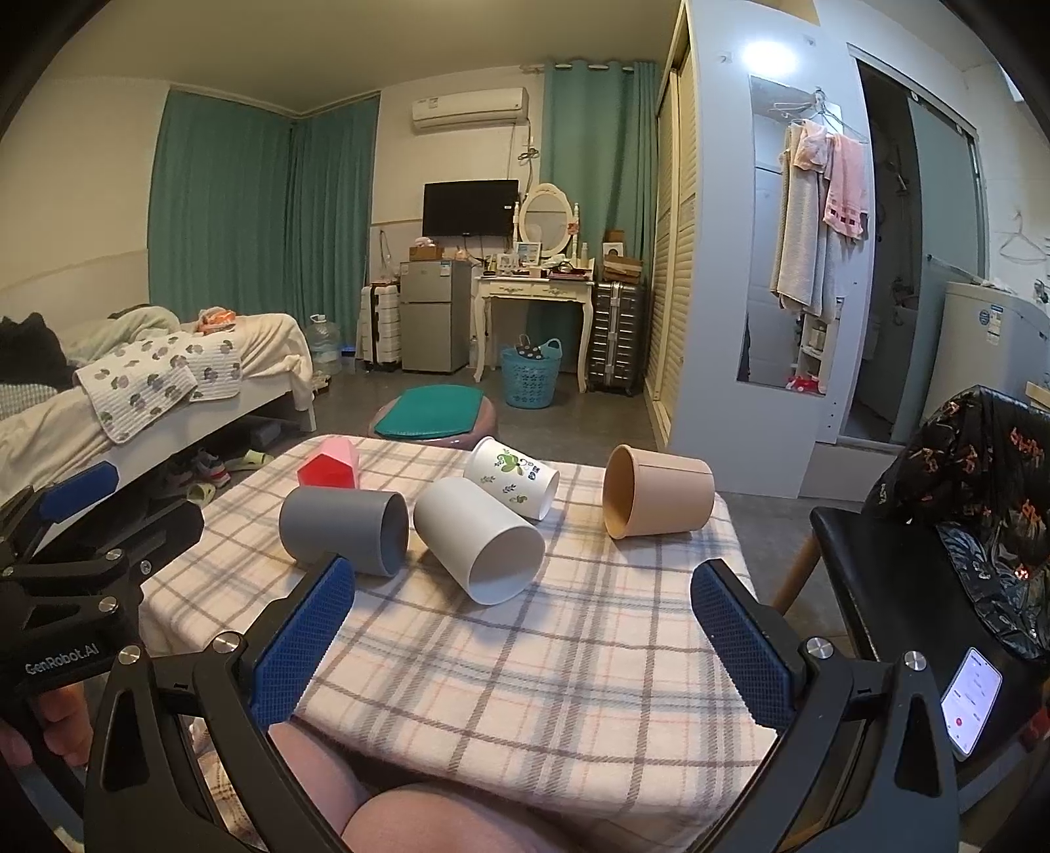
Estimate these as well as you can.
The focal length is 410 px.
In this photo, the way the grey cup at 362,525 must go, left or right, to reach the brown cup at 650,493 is right.
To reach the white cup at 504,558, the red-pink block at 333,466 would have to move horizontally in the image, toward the right.
